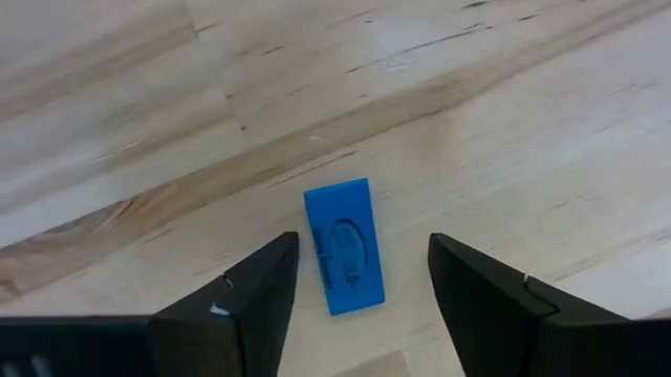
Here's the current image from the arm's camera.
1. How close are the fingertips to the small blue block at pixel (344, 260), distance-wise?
From the fingertips, the distance to the small blue block at pixel (344, 260) comes to 0.9 cm.
